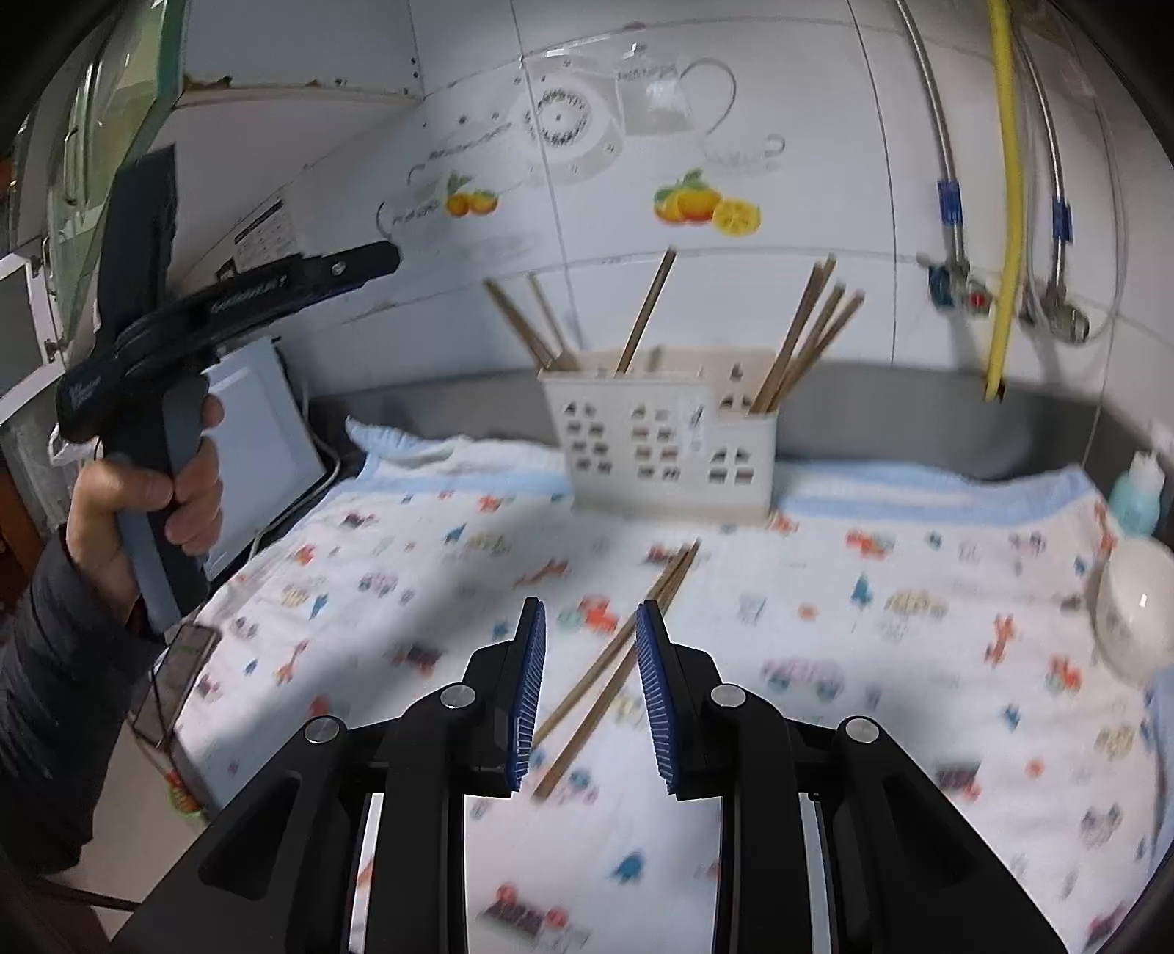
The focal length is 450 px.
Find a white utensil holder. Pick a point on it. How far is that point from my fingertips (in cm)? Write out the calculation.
Where the fingertips would meet: at (589, 624), depth: about 12.9 cm
White utensil holder: at (662, 439), depth: about 35.3 cm
Ahead = object depth - fingertip depth = 35.3 - 12.9 = 22.4 cm
Right of the fingertips: about 6.0 cm
Down from the fingertips: about -8.4 cm
Total distance = sqrt(ahead^2 + right^2 + down^2) = sqrt(22.4^2 + 6.0^2 + (-8.4)^2) = 24.7 cm
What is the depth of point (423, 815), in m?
0.050
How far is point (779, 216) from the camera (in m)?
0.322
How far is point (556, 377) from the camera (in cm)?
35.9
